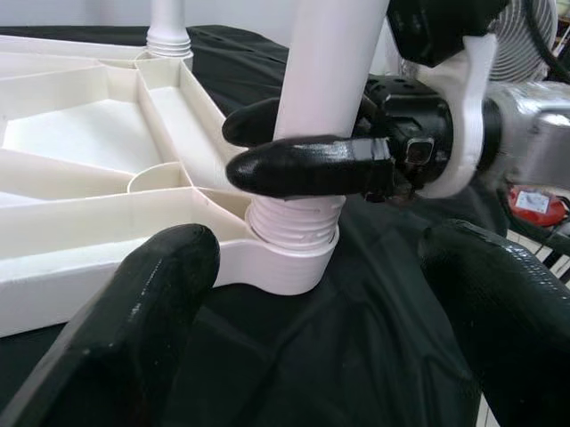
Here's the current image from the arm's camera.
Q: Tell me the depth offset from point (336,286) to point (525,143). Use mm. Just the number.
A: -45
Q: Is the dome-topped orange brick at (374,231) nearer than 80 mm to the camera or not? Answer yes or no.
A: Not in this picture.
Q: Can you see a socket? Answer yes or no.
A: Yes.
